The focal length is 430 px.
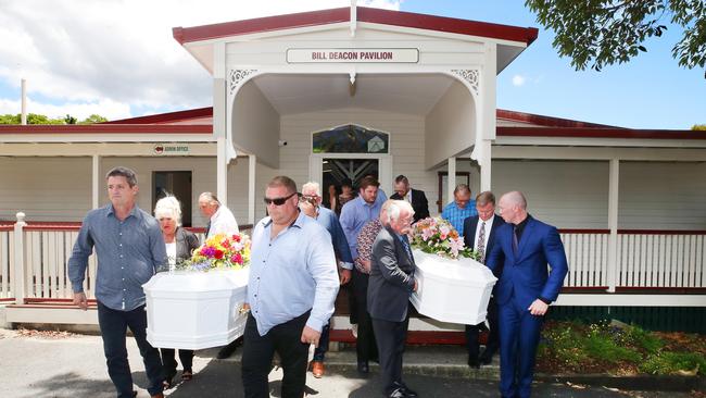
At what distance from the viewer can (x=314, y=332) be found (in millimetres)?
2547

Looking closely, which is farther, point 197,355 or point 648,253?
point 648,253

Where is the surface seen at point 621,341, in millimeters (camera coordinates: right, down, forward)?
(4066, 2161, 6523)

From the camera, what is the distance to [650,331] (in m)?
7.75

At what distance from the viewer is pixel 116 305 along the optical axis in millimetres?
3316

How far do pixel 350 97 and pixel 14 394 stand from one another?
721 centimetres

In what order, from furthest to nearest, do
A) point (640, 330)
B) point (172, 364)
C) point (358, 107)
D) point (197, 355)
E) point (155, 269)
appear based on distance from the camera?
1. point (358, 107)
2. point (640, 330)
3. point (197, 355)
4. point (172, 364)
5. point (155, 269)

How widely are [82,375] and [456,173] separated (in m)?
8.18

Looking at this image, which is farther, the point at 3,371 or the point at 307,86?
the point at 307,86

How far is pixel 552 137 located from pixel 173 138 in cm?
643

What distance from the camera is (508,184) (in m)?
10.3

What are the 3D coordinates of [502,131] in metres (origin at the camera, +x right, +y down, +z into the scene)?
(2.51, -1.14, 7.23)

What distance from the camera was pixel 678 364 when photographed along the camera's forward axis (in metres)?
5.16

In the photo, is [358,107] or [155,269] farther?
[358,107]

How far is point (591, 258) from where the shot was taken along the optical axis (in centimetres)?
755

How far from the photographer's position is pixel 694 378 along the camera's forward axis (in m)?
4.95

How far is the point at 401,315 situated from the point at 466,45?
3940 millimetres

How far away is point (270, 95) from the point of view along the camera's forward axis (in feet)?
27.2

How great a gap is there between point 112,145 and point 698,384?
31.7ft

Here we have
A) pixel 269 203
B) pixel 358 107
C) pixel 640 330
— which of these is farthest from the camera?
pixel 358 107

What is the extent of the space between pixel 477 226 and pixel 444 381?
1748 mm

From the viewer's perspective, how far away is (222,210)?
4605mm

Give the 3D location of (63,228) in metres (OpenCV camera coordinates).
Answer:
(-4.13, 0.43, 6.15)
